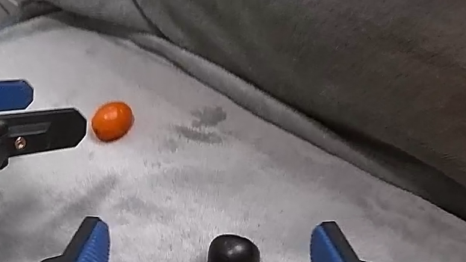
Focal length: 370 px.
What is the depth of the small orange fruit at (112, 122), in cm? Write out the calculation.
Real size ≈ 2.5 cm
Opposite edges: (104, 104), (120, 137)
Size in pixels = sqrt((120 - 104)^2 + (137 - 104)^2) = 37 px
Depth = focal length * real size / size in pixels = 370 * 2.5 / 37 = 25.0 cm
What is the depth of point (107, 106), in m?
0.240
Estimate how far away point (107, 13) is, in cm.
30.9
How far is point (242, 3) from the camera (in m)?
0.206
